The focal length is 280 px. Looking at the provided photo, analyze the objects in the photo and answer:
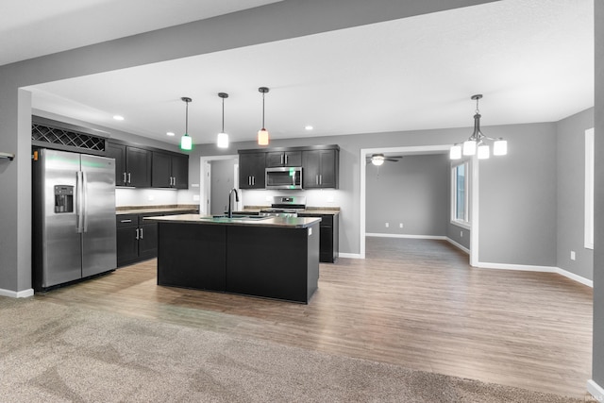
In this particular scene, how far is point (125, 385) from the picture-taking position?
174cm

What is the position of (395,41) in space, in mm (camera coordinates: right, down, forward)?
(748, -1270, 2227)

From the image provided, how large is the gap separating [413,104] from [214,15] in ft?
8.69

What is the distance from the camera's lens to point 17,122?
3188mm

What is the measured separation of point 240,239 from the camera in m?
3.33

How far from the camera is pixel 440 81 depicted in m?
2.99

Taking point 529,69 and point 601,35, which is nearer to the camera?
point 601,35

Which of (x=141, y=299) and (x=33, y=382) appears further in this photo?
(x=141, y=299)

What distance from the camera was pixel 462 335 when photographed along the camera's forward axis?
2451 millimetres

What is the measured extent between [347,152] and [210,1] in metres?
3.89

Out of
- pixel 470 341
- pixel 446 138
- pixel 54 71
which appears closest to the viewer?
pixel 470 341

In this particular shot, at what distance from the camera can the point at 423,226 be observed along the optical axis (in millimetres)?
8258

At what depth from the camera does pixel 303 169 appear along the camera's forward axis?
558cm

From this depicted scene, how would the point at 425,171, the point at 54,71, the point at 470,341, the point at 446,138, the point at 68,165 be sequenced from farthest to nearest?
the point at 425,171 → the point at 446,138 → the point at 68,165 → the point at 54,71 → the point at 470,341

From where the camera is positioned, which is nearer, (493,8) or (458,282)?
(493,8)

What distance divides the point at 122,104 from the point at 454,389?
4683mm

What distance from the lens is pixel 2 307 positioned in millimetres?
2938

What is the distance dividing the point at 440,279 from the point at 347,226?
6.52 feet

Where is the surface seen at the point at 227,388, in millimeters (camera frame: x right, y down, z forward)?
(-460, 1161, 1737)

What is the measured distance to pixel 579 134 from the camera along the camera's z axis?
4.04 meters

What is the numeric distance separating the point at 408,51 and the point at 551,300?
3.33m

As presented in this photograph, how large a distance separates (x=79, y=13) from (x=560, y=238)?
6.70 meters

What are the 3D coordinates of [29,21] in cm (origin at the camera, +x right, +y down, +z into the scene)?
(-230, -152, 236)
